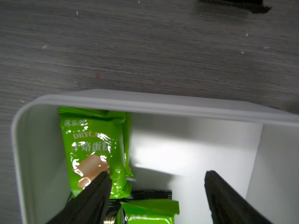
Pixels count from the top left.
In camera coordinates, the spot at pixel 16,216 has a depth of 15.6 centimetres.
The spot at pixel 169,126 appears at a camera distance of 12.1 centimetres.
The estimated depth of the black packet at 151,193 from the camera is 13.1 centimetres.
